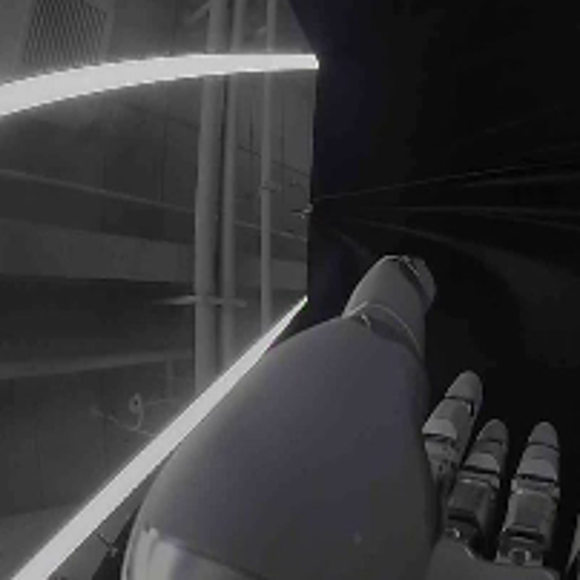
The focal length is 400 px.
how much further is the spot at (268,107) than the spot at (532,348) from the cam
2.07m.
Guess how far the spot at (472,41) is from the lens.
1.15m.
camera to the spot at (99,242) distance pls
2.09m.
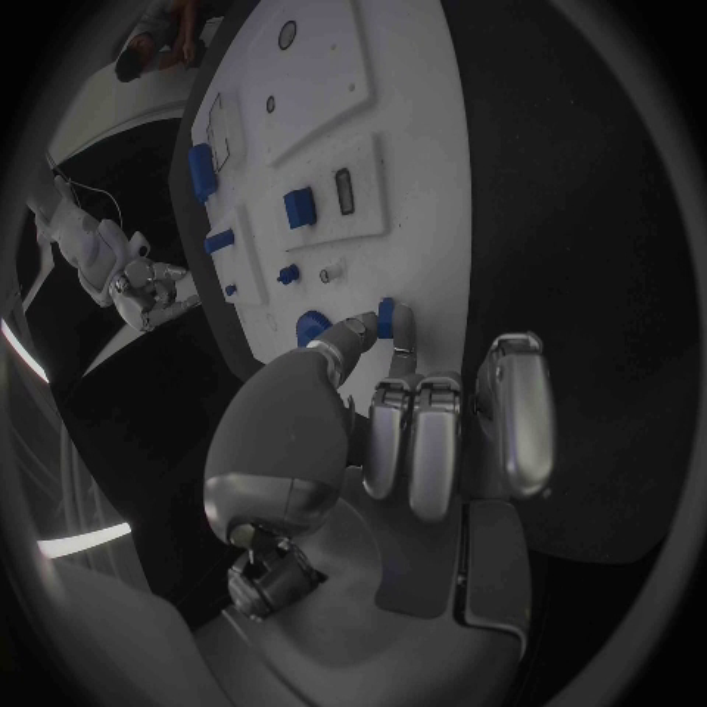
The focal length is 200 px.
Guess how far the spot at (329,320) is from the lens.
0.19m.
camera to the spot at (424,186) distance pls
0.09m.
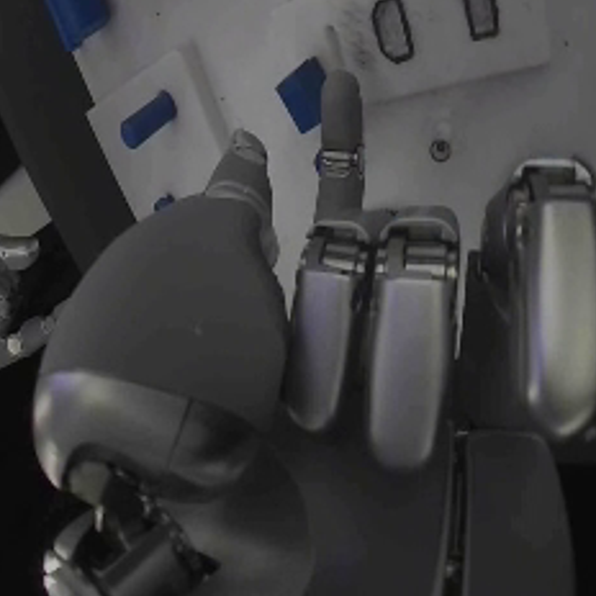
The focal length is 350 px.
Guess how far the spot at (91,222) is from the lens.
0.43m.
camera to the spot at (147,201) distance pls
0.28m.
